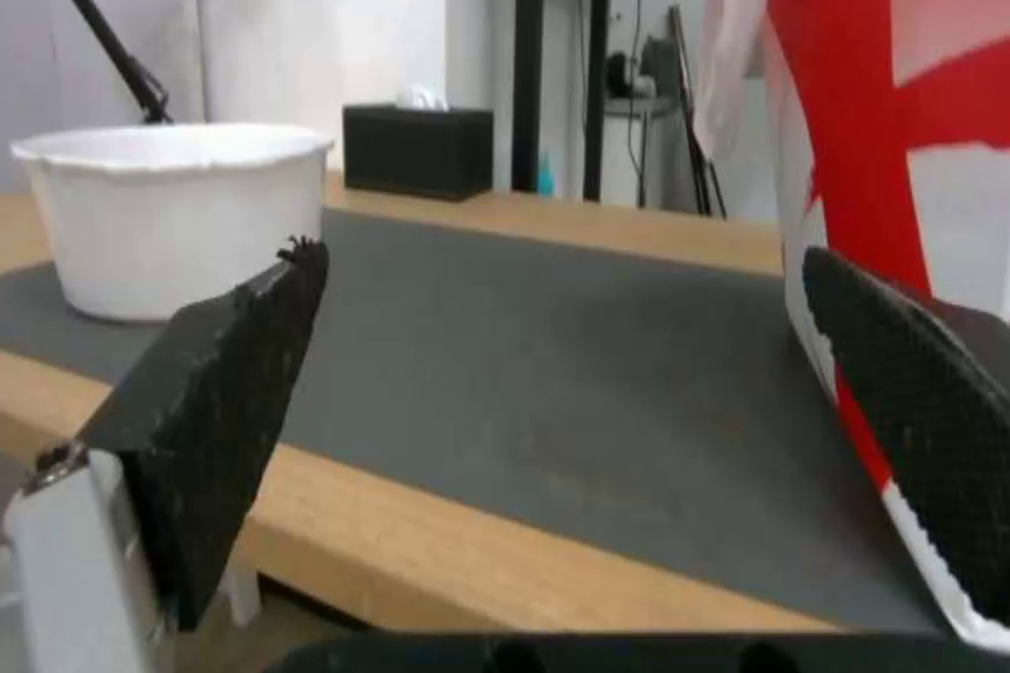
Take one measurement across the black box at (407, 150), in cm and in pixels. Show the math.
True size ~ 22.7 cm
Edge pixels: (345, 147), (492, 156)
Size in the image = sqrt((492 - 345)**2 + (156 - 147)**2) = 147 px
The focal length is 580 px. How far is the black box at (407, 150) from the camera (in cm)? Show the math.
Distance from the camera = focal length * true size / size in the image = 580 * 22.7 / 147 = 89.6 cm
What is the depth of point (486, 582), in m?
0.241
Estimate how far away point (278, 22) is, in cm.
105.8
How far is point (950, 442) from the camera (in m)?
0.085
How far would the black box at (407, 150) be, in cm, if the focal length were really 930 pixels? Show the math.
Distance from the camera = focal length * true size / size in the image = 930 * 22.7 / 147 = 143.6 cm
